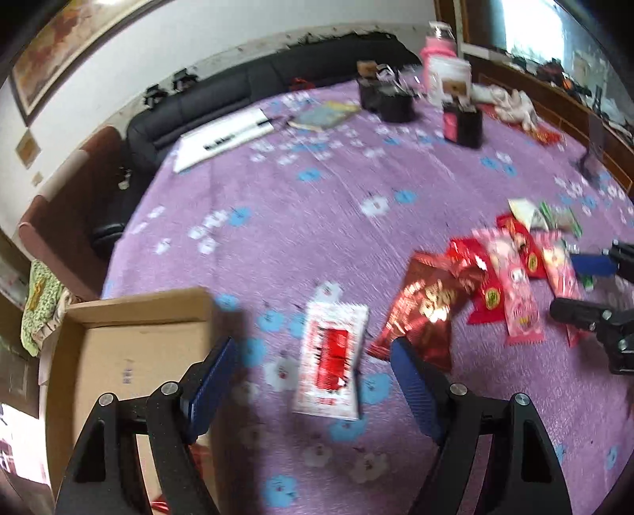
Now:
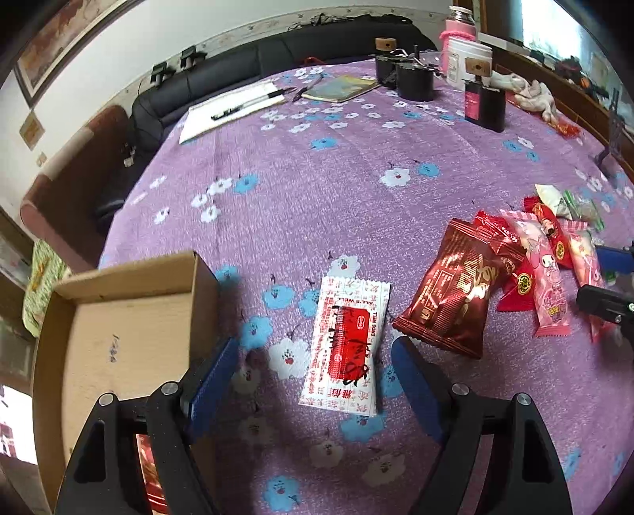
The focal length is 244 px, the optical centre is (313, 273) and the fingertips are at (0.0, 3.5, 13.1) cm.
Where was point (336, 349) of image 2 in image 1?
[321, 365]
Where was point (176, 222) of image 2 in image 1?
[177, 253]
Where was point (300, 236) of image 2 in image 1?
[289, 266]
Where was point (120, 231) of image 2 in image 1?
[123, 260]
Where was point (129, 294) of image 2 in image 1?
[138, 320]
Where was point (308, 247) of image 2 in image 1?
[296, 276]
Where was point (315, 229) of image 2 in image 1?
[303, 260]
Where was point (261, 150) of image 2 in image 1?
[252, 182]
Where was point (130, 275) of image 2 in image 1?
[141, 305]
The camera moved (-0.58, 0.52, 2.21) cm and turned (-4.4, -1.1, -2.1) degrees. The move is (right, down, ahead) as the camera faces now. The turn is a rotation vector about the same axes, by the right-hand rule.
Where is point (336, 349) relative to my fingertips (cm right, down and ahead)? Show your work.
In image 1: (321, 365)
Lens distortion: too large to triangulate
Estimated depth ≈ 11.5 cm
Right of the camera ≈ 1.1 cm
Down from the camera ≈ 3.8 cm
From the fingertips = (right, down, depth) - fingertips = (1.1, 3.8, 11.5) - (0.0, 3.5, 13.1) = (1.1, 0.3, -1.6) cm
Between the fingers? yes
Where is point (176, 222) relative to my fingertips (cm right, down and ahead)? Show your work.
In image 1: (177, 253)
Lens distortion: too large to triangulate
Estimated depth ≈ 20.0 cm
Right of the camera ≈ -12.9 cm
Down from the camera ≈ -4.8 cm
From the fingertips = (right, down, depth) - fingertips = (-12.9, -4.8, 20.0) - (0.0, 3.5, 13.1) = (-12.9, -8.3, 6.9) cm
Between the fingers? no
